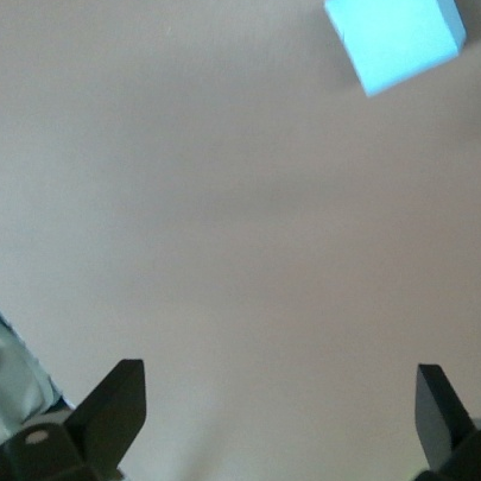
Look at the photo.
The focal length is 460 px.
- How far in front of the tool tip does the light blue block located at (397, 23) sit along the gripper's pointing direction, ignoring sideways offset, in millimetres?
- It's 116 millimetres.
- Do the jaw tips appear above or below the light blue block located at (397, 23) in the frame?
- The jaw tips appear below the light blue block located at (397, 23) in the frame.
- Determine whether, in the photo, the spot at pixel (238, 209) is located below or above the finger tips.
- In the photo, the spot at pixel (238, 209) is above the finger tips.
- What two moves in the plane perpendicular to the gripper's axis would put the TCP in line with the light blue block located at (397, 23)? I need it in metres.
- In the gripper's frame, pointing the fingers straight at the light blue block located at (397, 23) calls for a shift of 0.061 metres to the right and 0.164 metres up.
